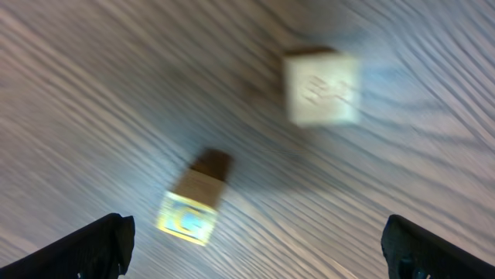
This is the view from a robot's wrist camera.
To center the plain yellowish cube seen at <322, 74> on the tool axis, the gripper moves 3 centimetres right and 5 centimetres up.
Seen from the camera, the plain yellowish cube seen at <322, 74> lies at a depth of 11 centimetres.
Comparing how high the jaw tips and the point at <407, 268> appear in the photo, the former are higher.
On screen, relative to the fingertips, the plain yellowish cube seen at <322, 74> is higher.
